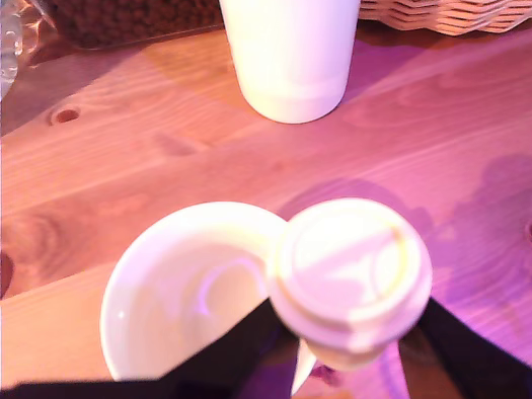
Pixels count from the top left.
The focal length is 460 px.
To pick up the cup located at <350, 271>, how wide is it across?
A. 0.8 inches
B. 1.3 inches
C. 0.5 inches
B
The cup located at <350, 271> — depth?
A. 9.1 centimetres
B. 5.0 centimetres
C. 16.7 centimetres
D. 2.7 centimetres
A
